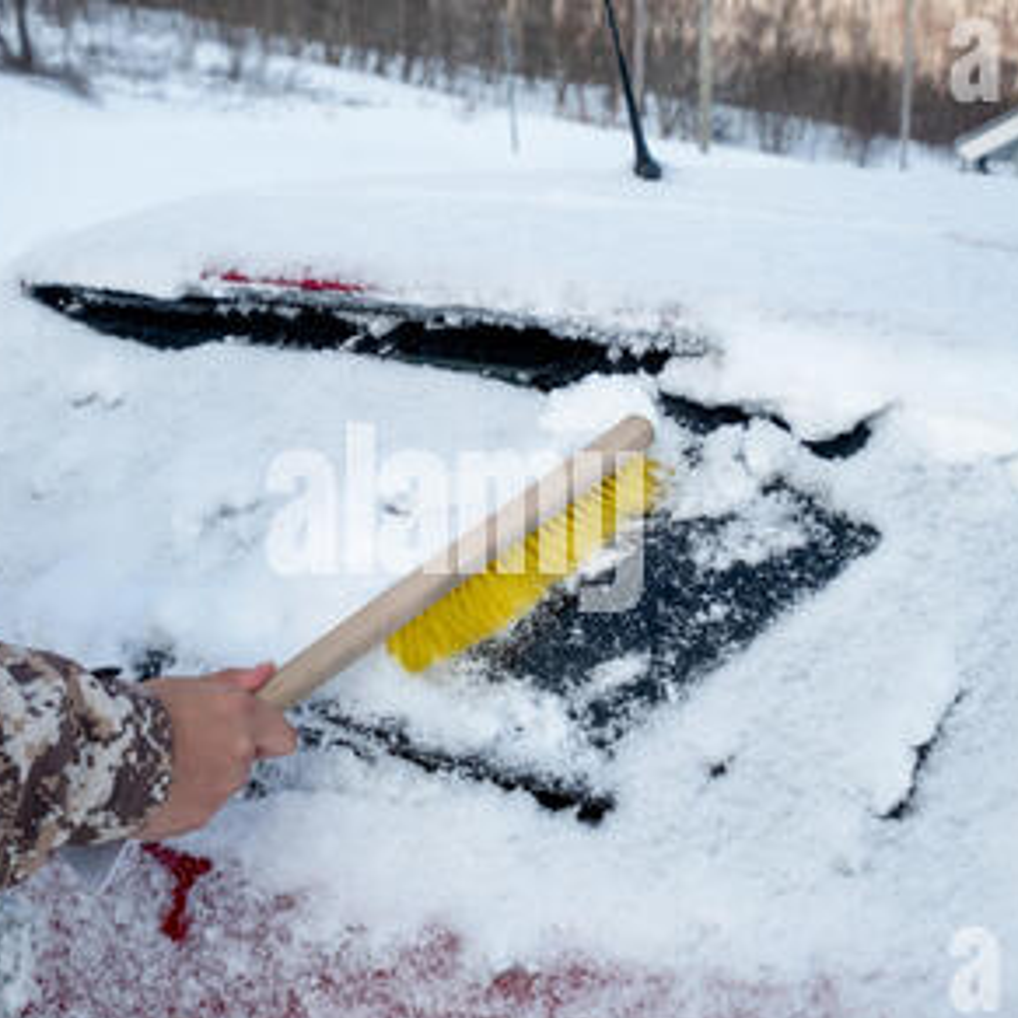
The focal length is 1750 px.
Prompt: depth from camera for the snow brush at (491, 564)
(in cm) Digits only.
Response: 130.5

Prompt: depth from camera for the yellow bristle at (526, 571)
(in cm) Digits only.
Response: 131.0

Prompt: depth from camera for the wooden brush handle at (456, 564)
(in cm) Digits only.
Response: 128.0

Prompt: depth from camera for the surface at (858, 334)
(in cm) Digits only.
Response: 132.1

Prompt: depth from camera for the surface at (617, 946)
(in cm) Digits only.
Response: 110.8

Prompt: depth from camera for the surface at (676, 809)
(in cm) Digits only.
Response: 115.3

